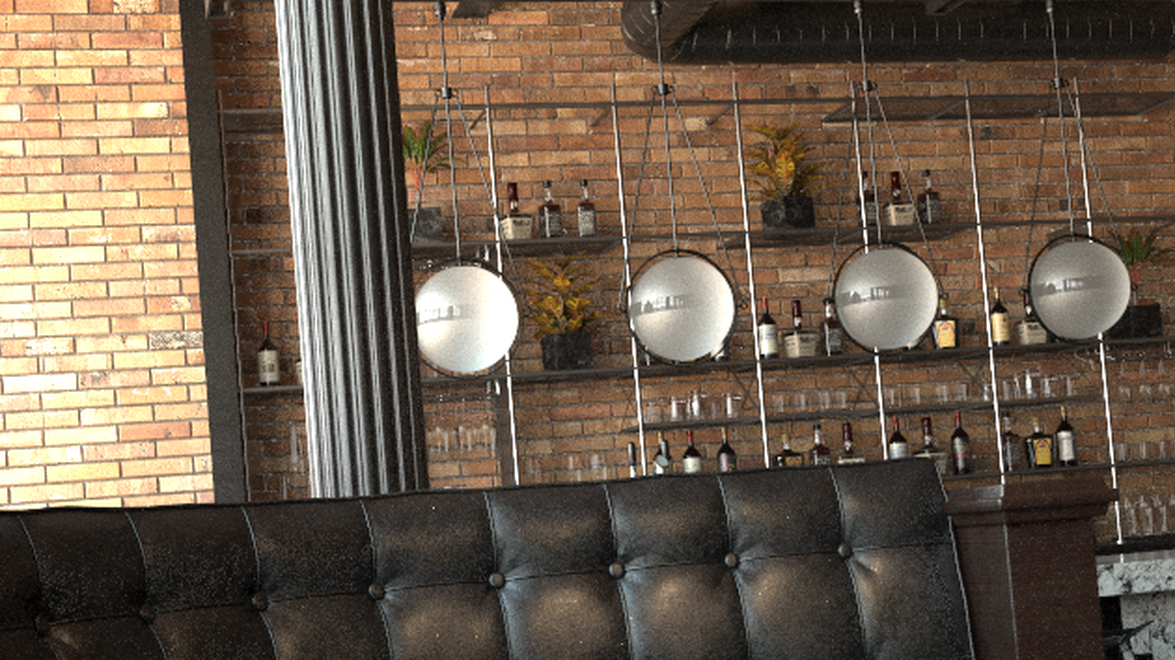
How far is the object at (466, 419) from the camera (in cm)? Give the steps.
Edge pixels: (464, 394), (464, 452)
True size ≈ 24.6 cm
Size in the image = 452 - 394 = 58 px
Focal length ≈ 1650 px
Distance = focal length × true size / size in the image = 1650 × 24.6 / 58 = 699.8 cm
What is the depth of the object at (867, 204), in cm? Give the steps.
Edge pixels: (865, 174), (870, 242)
True size ≈ 31.6 cm
Size in the image = √((870 - 865)² + (242 - 174)²) = 68 px
Distance = focal length × true size / size in the image = 1650 × 31.6 / 68 = 766.8 cm
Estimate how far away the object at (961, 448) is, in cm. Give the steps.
Edge pixels: (958, 414), (962, 475)
True size ≈ 28.5 cm
Size in the image = √((962 - 958)² + (475 - 414)²) = 61 px
Distance = focal length × true size / size in the image = 1650 × 28.5 / 61 = 770.9 cm
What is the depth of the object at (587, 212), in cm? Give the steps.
Edge pixels: (587, 180), (587, 238)
True size ≈ 25.5 cm
Size in the image = 238 - 180 = 58 px
Distance = focal length × true size / size in the image = 1650 × 25.5 / 58 = 725.4 cm
